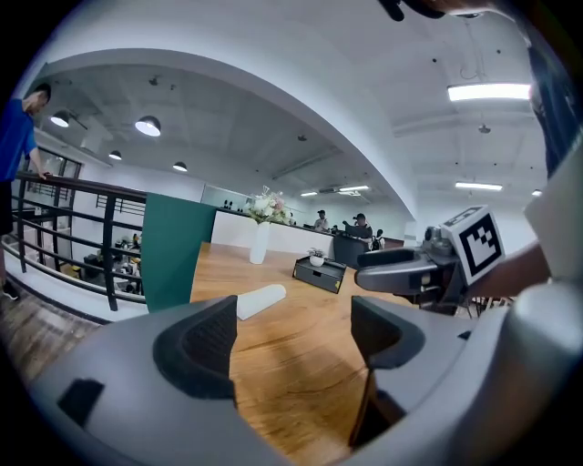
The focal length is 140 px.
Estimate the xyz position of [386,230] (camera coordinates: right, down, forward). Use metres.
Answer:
(3.449, -0.054, 4.553)

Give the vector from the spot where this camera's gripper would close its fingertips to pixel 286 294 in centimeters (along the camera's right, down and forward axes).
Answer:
(-3.0, 14.2, 29.8)

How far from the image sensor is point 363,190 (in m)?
4.81

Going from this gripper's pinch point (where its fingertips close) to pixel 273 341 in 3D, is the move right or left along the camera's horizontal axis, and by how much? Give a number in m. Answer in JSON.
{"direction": "left", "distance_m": 0.044}

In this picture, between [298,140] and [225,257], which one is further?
[298,140]

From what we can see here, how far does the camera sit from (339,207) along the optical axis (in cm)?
568.9

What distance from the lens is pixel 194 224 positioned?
28.66 inches

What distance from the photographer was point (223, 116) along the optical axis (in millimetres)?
2586

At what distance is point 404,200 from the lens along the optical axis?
2.73 metres

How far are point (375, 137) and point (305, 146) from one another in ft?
6.90

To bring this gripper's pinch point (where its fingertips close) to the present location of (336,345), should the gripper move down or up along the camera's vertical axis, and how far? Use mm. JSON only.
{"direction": "down", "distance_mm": 175}

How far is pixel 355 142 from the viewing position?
1495 millimetres

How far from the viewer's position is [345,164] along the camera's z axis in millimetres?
3803

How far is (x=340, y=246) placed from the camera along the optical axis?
1341 millimetres

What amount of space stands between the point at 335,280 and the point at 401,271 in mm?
396

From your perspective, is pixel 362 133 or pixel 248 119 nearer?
pixel 362 133

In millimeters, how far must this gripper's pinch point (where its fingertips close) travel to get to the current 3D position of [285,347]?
182

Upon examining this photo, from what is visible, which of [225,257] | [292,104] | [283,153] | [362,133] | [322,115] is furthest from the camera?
[283,153]

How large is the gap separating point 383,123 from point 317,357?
3466 mm

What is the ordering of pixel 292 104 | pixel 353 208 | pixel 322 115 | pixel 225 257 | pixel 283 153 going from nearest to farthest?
1. pixel 225 257
2. pixel 292 104
3. pixel 322 115
4. pixel 283 153
5. pixel 353 208

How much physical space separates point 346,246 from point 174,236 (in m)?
1.45

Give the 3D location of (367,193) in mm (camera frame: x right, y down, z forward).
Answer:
(2845, -1500, 4842)

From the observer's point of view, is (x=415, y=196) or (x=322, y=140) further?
(x=415, y=196)

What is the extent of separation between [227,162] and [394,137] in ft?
17.48

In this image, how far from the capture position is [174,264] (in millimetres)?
699

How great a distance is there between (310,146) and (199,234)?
12.338 ft

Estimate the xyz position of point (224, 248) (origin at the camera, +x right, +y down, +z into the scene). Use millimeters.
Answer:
(-399, 92, 745)
